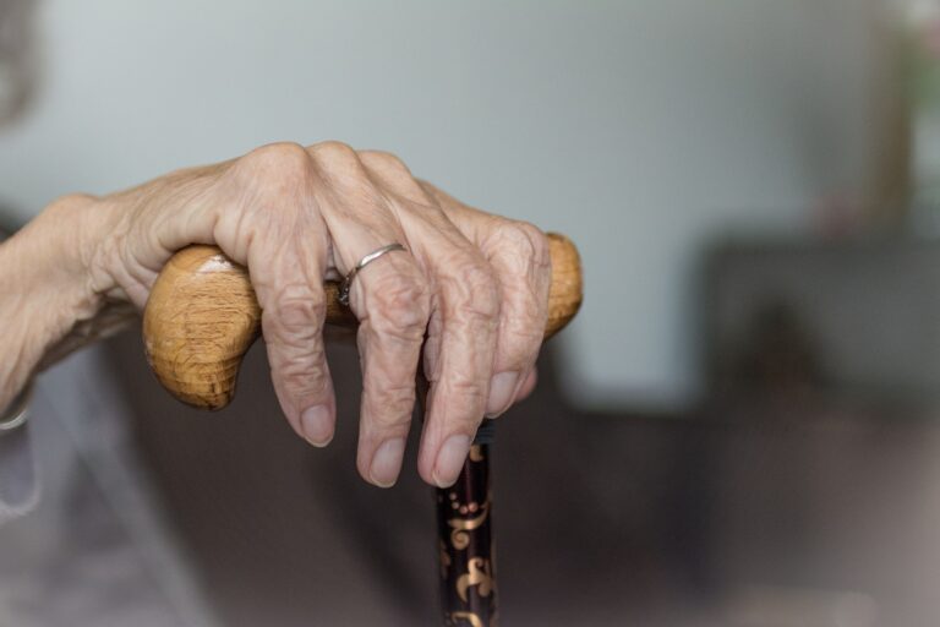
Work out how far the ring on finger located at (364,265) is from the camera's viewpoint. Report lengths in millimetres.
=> 362 mm.
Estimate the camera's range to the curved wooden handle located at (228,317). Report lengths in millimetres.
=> 355 mm.
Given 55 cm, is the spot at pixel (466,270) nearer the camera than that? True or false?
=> True.
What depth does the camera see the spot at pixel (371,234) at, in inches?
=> 14.4 in.
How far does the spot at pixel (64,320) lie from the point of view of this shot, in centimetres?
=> 44.5 cm.
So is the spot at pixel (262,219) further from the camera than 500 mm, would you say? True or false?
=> False.
